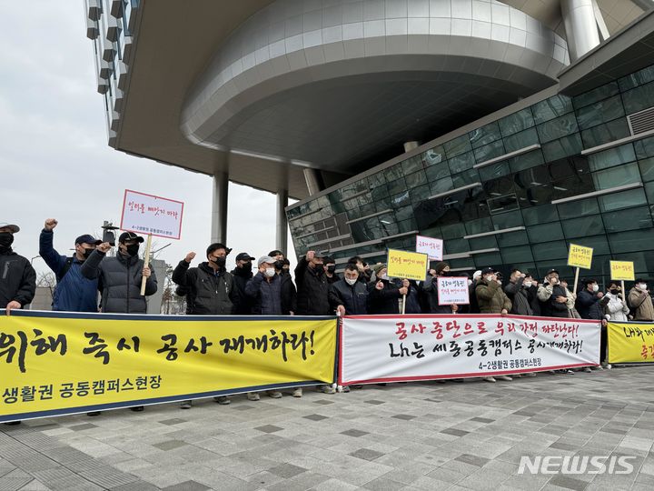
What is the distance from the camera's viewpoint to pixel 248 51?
2477cm

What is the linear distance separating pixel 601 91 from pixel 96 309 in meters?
21.4

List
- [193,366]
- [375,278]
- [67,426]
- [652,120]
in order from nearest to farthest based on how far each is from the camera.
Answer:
[67,426], [193,366], [375,278], [652,120]

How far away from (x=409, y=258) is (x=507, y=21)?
20337mm

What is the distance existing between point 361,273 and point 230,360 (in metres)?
3.51

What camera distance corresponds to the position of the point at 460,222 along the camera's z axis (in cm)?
2558

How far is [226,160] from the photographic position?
4000 cm

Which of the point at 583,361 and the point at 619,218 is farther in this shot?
the point at 619,218

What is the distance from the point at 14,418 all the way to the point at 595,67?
840 inches

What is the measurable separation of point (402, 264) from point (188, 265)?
3.36m

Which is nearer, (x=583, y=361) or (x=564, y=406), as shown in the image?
(x=564, y=406)

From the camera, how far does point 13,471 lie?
282 centimetres

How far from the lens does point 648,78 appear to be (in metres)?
17.2

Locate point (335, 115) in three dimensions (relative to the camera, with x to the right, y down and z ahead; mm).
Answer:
(587, -8799, 28891)

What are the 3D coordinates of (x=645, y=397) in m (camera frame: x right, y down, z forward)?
(4.48, 2.14, 5.98)

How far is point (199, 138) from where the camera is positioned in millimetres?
31984

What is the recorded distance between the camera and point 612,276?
33.9 ft

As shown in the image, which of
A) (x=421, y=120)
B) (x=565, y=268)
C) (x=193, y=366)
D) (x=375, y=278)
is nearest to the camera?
(x=193, y=366)

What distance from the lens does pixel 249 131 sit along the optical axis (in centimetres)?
3052

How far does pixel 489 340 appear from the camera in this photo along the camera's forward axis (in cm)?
707

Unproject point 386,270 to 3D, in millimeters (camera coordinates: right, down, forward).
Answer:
(1040, 436, 7426)

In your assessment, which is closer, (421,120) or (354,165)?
(421,120)

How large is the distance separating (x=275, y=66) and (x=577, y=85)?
1515 centimetres
